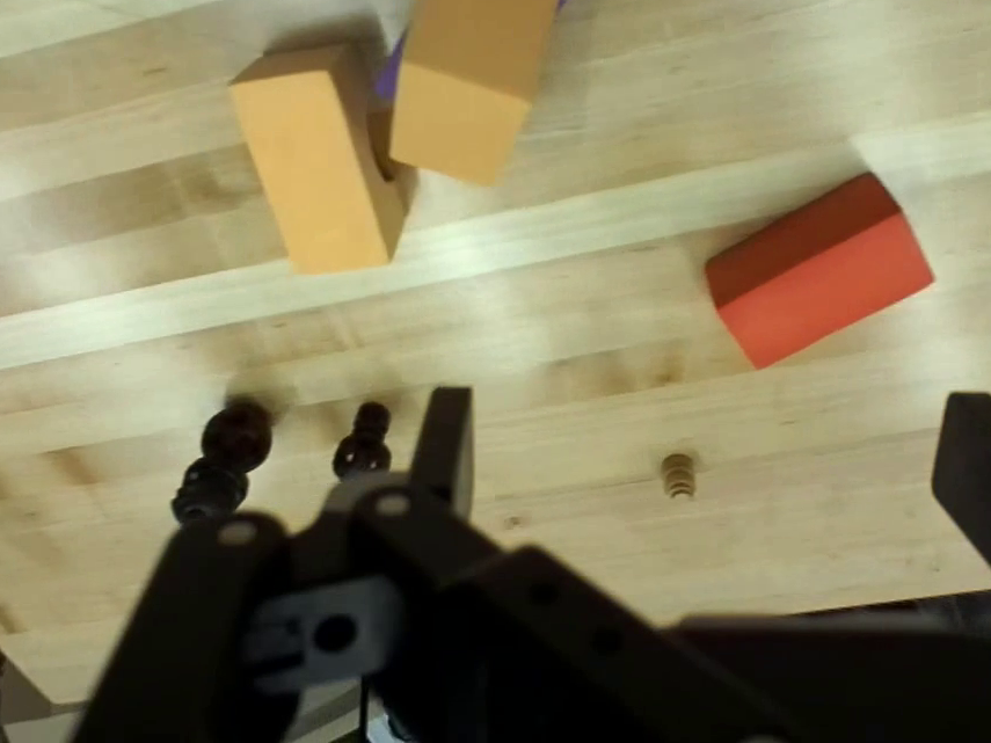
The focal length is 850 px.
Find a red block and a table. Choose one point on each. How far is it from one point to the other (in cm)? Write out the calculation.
Red block: at (821, 274), depth ≈ 31.7 cm
Table: at (42, 233), depth ≈ 36.4 cm
Difference in the image plane ≈ 31.9 cm
Depth difference = 36.4 - 31.7 = 4.7 cm
Total distance = √(difference in the image plane² + depth difference²) = √(31.9² + 4.7²) = 32.2 cm
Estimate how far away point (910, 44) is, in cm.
30.7
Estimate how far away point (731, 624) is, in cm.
9.6
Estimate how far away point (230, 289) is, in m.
0.378
